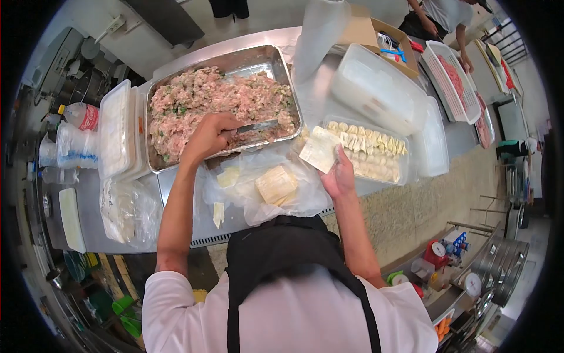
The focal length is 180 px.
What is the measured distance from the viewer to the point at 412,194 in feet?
4.964

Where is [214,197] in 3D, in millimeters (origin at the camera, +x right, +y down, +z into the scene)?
(-203, 66, 519)

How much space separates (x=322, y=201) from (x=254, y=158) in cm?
22.8

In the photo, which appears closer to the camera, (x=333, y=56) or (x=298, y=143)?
(x=298, y=143)

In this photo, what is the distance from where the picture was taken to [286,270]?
0.256 meters

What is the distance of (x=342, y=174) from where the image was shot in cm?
36.8

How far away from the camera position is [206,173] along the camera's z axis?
1.659 feet

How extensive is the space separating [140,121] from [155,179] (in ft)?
0.695

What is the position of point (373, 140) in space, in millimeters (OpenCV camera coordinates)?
(285, -109, 503)

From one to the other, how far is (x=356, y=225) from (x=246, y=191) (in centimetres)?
31.0

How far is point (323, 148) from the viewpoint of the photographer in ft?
1.325

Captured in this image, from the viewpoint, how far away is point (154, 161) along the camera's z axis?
0.474 meters

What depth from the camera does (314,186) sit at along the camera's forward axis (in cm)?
49.0

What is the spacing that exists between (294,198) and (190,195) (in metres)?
0.276

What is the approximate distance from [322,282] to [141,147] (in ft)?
2.060

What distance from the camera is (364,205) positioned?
147.0 cm

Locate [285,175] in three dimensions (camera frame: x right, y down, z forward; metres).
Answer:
(0.009, -0.001, 0.492)

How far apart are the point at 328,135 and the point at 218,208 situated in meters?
0.376

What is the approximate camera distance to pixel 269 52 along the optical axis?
47.4 cm
